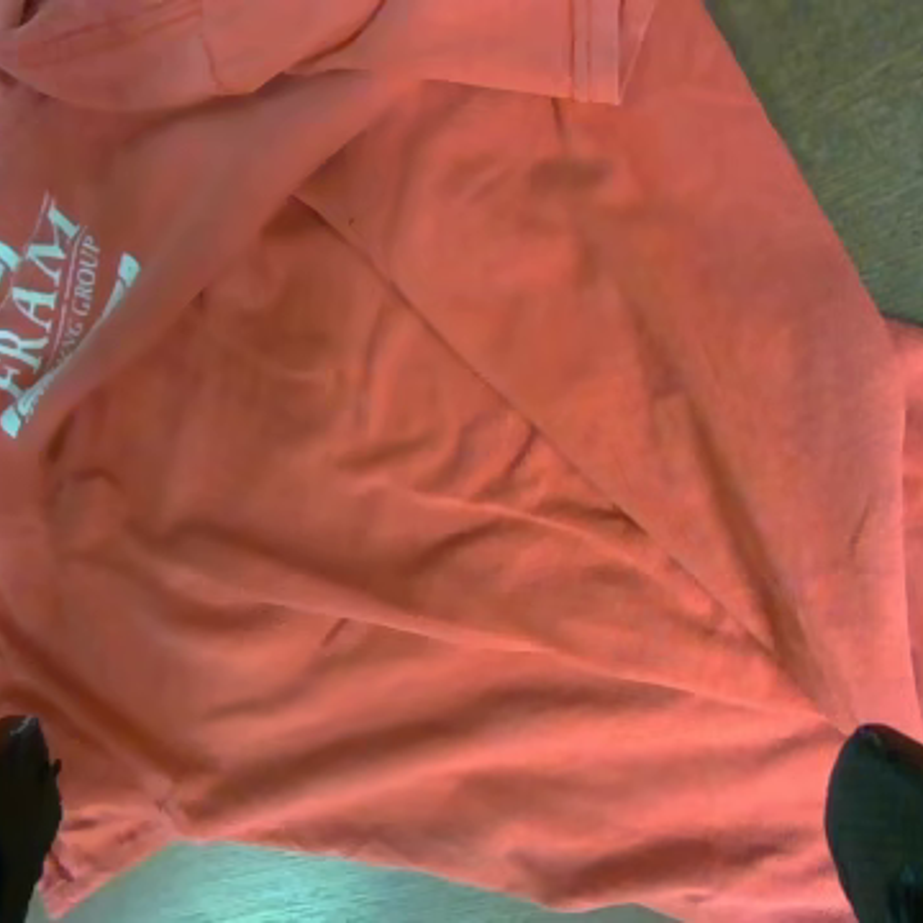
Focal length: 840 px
Prompt: hand lined up w/ the shirt located at [475, 437] to within 1 in?
Response: Nope.

Prompt: Report the distance the shirt located at [475, 437] lies ahead of the fingertips along the gripper's heading. [inches] Leave out the unit.
Response: 8.5

